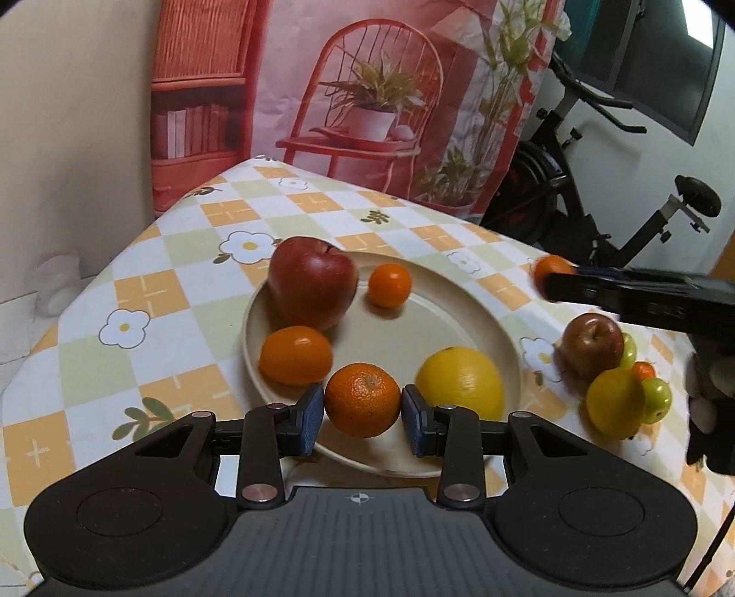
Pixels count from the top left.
Tell me how far into the scene the spot at pixel <565, 81> sits, measured from the camera.
A: 1.514 m
B: 0.840 m
-> B
Report the depth value at the spot at pixel <561, 215>.
A: 2.210 m
B: 1.201 m
-> B
What's the depth to the spot at pixel <406, 264>?
A: 0.302 m
B: 0.151 m
-> A
